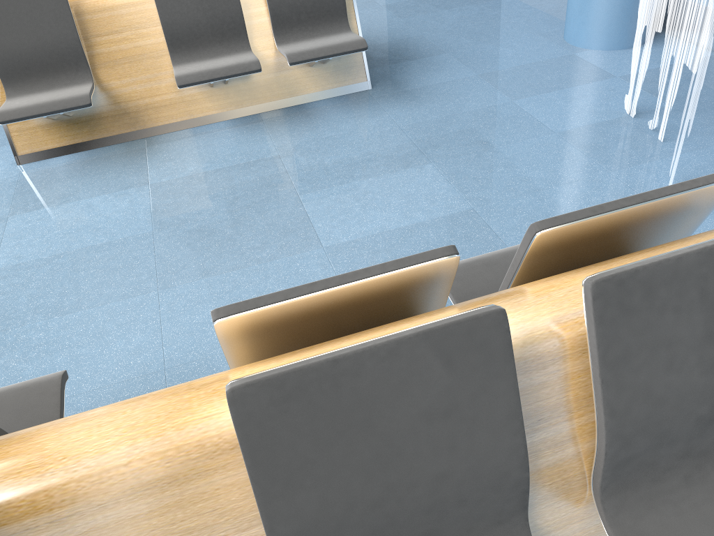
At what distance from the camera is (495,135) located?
11.4 feet

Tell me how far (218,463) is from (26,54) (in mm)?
3379

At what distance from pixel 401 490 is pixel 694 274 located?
0.66 metres

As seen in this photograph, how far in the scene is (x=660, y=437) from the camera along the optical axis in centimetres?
122

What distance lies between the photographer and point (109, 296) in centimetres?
265

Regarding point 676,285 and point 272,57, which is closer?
point 676,285

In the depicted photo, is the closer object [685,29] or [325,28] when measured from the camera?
[685,29]

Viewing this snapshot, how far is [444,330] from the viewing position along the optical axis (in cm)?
104

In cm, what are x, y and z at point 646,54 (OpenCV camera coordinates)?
(152, -112, 325)

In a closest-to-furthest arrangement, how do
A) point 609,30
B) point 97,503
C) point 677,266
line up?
point 97,503 < point 677,266 < point 609,30

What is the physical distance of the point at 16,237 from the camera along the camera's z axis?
10.2 feet

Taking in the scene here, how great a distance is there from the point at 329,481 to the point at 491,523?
1.20ft

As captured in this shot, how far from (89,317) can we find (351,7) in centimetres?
261

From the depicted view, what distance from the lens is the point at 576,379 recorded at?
3.98 feet

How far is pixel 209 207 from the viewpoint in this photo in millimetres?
3153

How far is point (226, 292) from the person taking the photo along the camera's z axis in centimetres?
260

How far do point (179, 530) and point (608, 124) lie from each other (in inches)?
125

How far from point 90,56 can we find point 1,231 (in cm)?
122

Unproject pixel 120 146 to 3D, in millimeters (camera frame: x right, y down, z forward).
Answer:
(-1461, -749, 3827)

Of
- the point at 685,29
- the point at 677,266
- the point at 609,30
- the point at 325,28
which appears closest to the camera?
the point at 677,266

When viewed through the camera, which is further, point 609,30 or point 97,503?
point 609,30

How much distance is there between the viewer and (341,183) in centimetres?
321

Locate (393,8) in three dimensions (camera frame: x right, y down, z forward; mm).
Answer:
(331, -2350, 5595)
